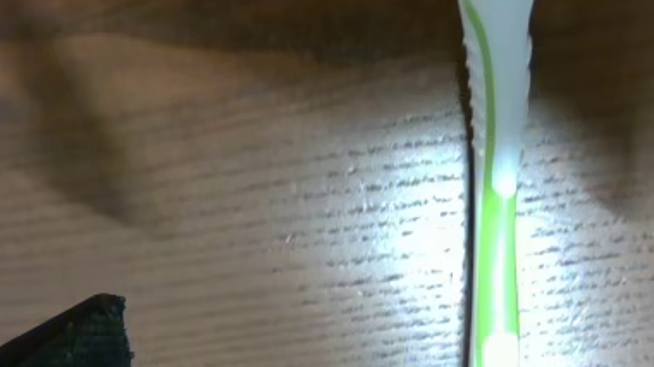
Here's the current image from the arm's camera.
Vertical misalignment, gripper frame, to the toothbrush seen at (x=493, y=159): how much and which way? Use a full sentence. Aligning the fingers with the toothbrush seen at (x=493, y=159), as seen in the wrist camera, takes a vertical move of 0.9 inches up.
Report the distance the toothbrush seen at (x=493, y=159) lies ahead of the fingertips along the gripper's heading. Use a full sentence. In the pointing direction, the distance still to close between the jaws and the toothbrush seen at (x=493, y=159) is 0.6 inches.
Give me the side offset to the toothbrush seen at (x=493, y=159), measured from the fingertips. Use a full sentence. Compared with the fingertips, the toothbrush seen at (x=493, y=159) sits off to the side by 0.8 inches to the right.
